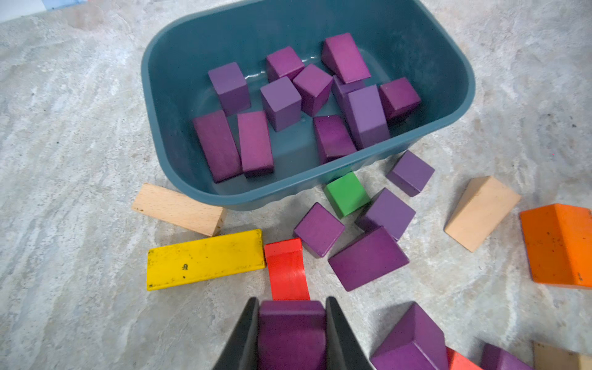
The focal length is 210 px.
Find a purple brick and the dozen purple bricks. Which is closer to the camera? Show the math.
Purple brick: at (291, 336), depth ≈ 7.6 cm
Dozen purple bricks: at (281, 102), depth ≈ 18.8 cm
Depths: 7.6 < 18.8
Answer: purple brick
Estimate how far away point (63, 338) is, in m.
0.156
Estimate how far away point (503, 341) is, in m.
0.162
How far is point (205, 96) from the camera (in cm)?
21.9
